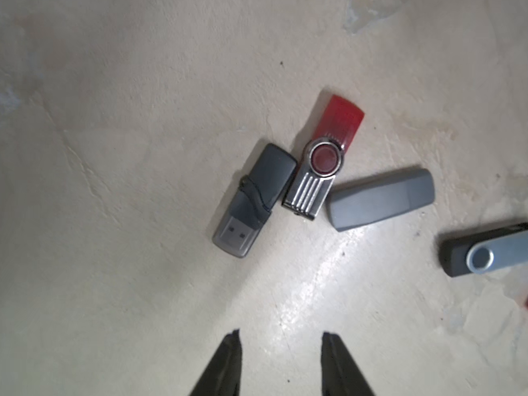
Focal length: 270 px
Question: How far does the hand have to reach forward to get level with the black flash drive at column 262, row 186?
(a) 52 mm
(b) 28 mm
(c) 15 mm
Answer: a

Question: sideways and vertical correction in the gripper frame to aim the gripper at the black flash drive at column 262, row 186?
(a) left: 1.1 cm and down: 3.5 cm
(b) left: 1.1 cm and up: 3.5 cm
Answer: b

